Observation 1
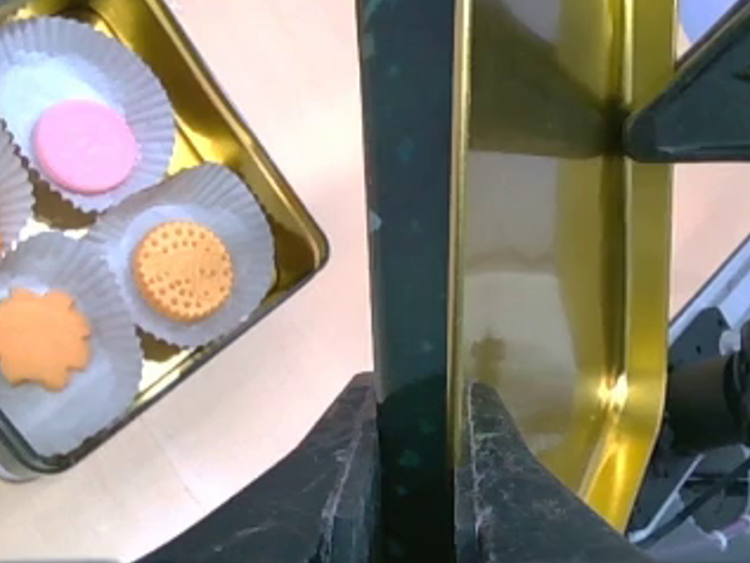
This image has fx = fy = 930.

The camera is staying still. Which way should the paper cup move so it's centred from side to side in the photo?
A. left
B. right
B
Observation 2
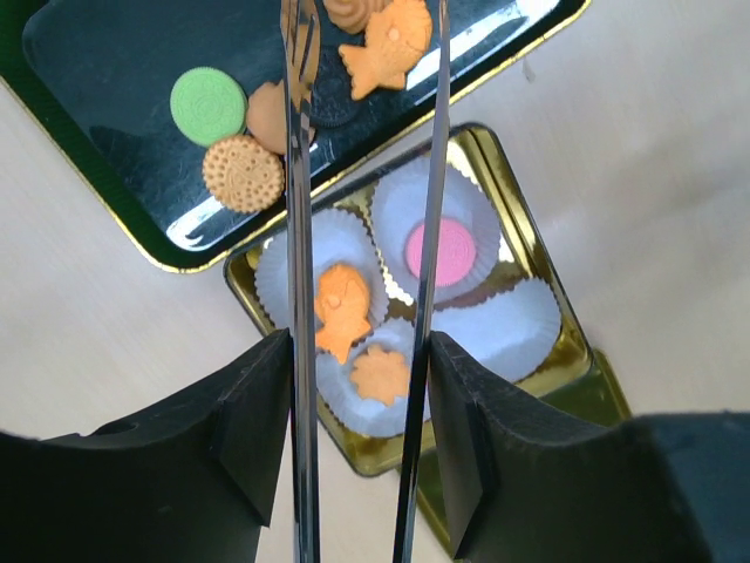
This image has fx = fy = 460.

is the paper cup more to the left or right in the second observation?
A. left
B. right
B
